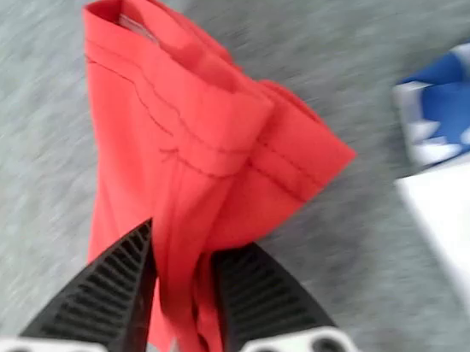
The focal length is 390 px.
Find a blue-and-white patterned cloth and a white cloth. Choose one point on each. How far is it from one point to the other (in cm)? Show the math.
Blue-and-white patterned cloth: at (446, 105), depth ≈ 17.3 cm
White cloth: at (450, 215), depth ≈ 16.8 cm
Offset in the image plane ≈ 4.8 cm
Depth offset = 17.3 − 16.8 = 0.5 cm
Straight-line distance = √(offset in the image plane² + depth offset²) = √(4.8² + 0.5²) = 4.8 cm
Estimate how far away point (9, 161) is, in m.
0.262
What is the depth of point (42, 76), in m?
0.243
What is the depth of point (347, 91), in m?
0.195
